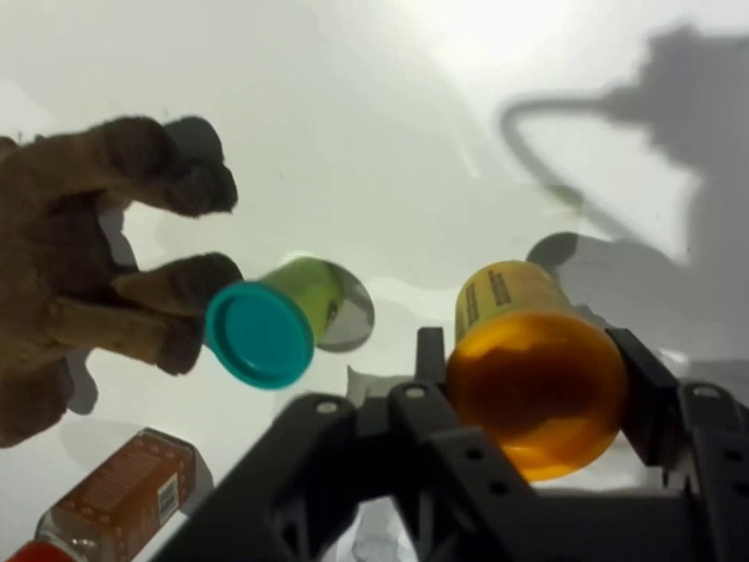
- the teal-lidded cup at (271, 314) depth: 9.9 in.
- width across the teal-lidded cup at (271, 314): 1.8 in.
- the teal-lidded cup at (271, 314) maximum length: 2.6 in.
- the orange cup at (534, 365) to the teal-lidded cup at (271, 314) straight line: 5.6 in.
- sensor-to-orange cup at (534, 365) distance: 5.8 in.
